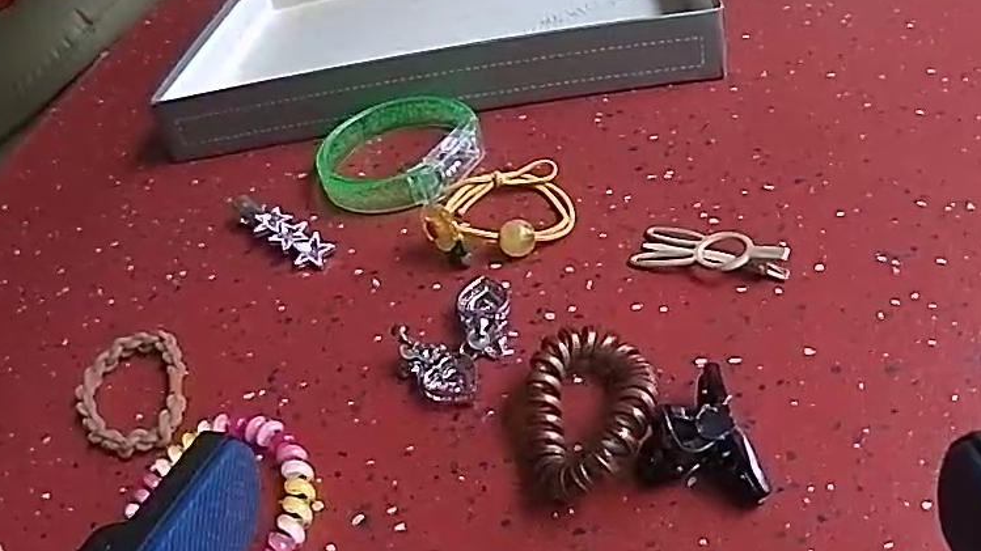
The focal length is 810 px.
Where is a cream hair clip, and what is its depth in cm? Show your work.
Pixel: (709, 254)
Opposite edges: (639, 246), (787, 257)
Size in the image = √((787 − 639)² + (257 − 246)²) = 148 px
Physical size ≈ 5.4 cm
Depth = focal length × physical size / size in the image = 810 × 5.4 / 148 = 29.6 cm
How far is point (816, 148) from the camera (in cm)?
33.0
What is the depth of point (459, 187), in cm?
32.2
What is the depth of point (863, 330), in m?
0.25
